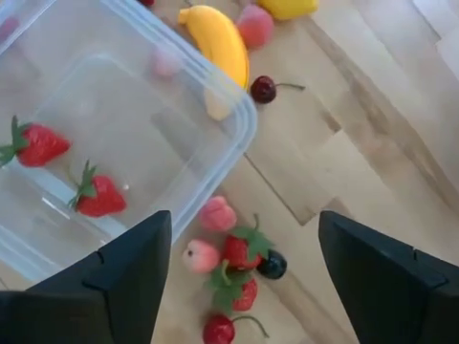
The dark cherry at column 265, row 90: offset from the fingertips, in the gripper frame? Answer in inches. Right: 0.9 inches; up: 1.1 inches; forward: 6.7 inches.
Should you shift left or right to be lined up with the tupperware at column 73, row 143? Left.
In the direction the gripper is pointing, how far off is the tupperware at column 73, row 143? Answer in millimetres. ~146 millimetres.
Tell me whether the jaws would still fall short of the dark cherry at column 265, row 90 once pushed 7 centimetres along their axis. Yes.
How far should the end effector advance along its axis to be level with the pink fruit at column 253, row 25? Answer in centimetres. ~18.6 centimetres.
